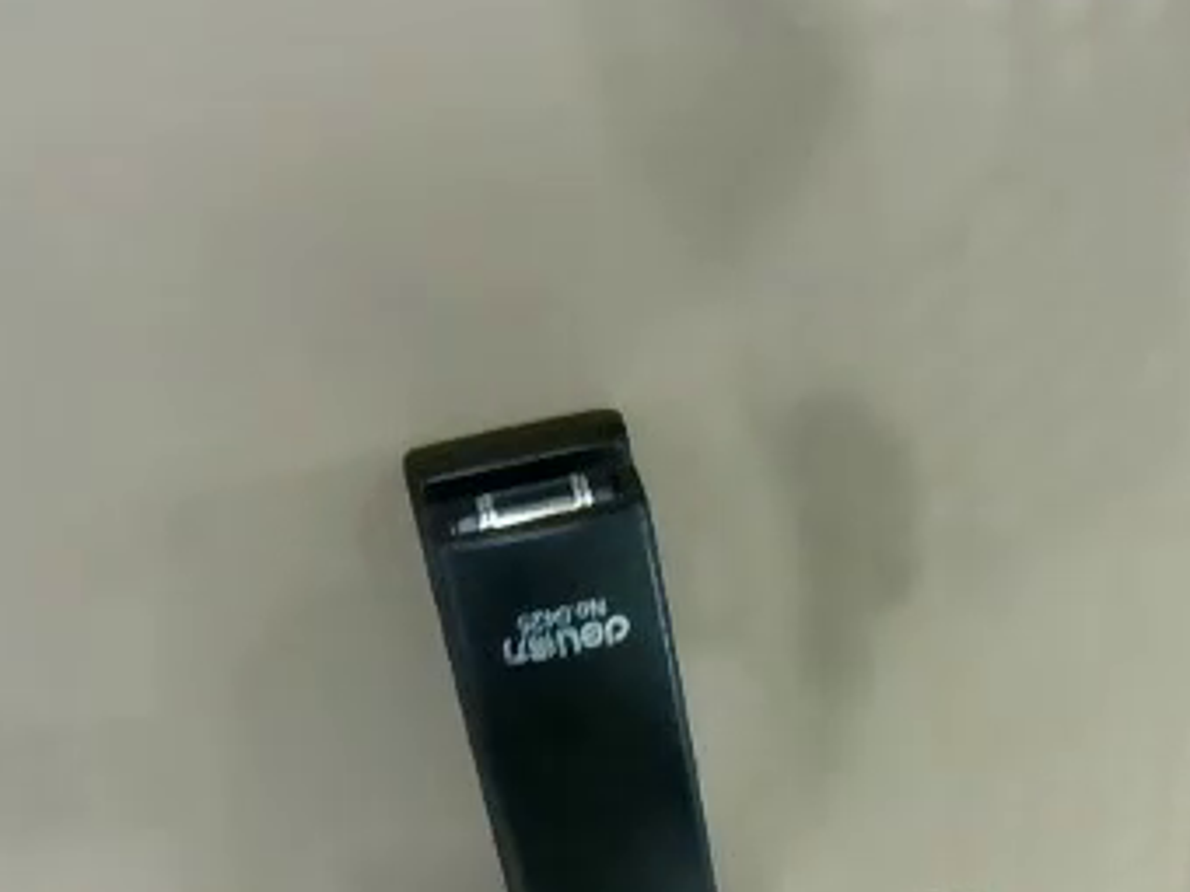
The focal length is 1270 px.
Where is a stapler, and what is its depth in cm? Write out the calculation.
Position in the image: (586, 795)
Edge pixels: (493, 833), (697, 784)
Apparent size = sqrt((697 - 493)**2 + (833 - 784)**2) = 210 px
Physical size ~ 2.8 cm
Depth = focal length * physical size / apparent size = 1270 * 2.8 / 210 = 16.9 cm
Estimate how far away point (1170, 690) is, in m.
0.23
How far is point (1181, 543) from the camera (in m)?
0.21
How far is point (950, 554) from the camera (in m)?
0.20
